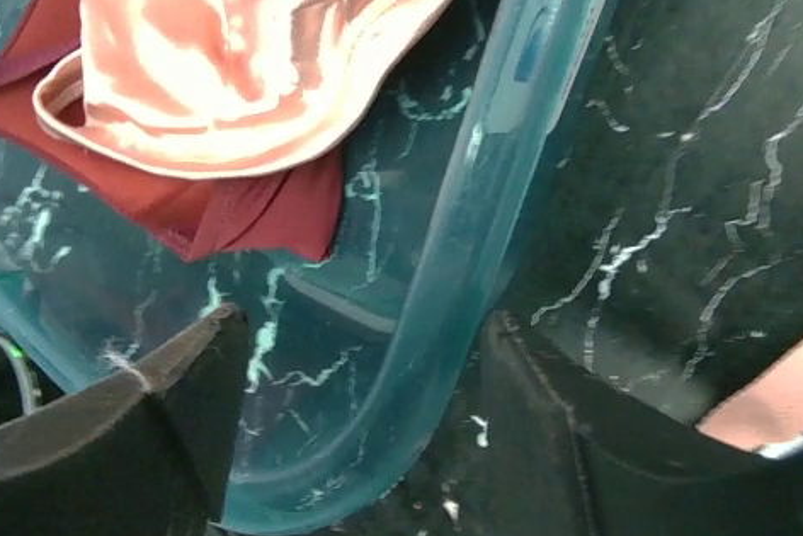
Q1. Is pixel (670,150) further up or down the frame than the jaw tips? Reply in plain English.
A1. Pixel (670,150) is further up in the frame.

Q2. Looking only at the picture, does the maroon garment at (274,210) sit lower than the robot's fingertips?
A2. No.

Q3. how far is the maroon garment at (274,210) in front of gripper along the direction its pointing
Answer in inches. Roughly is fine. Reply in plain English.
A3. Only counting the approach direction, the maroon garment at (274,210) is forward of the fingertip plane by 3 inches.

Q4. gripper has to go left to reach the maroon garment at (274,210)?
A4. Yes.

